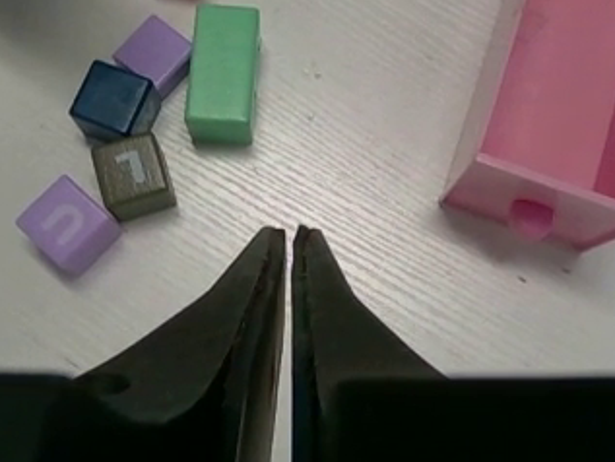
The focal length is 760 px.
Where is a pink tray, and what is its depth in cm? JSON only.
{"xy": [561, 150], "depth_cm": 37.7}
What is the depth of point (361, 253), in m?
0.358
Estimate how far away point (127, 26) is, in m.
0.385
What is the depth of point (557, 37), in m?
0.394
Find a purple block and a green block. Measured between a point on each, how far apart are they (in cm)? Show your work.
Purple block: at (64, 224), depth ≈ 32.5 cm
Green block: at (220, 103), depth ≈ 34.4 cm
Offset across the image ≈ 8.3 cm
Depth offset = 34.4 - 32.5 = 1.9 cm
Straight-line distance = √(offset across the image² + depth offset²) = √(8.3² + 1.9²) = 8.5 cm
